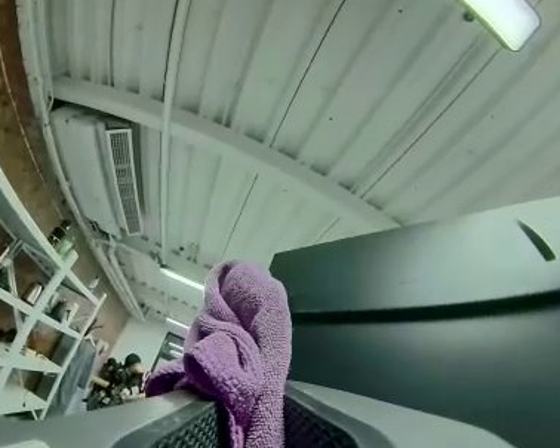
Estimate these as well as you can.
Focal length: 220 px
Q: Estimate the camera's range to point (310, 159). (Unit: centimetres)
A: It's roughly 150.3 cm from the lens.
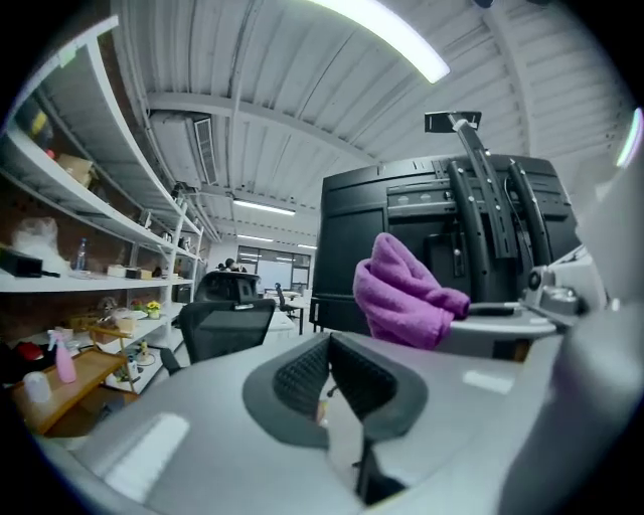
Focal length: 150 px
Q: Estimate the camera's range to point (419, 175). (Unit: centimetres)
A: It's roughly 48.2 cm from the lens.
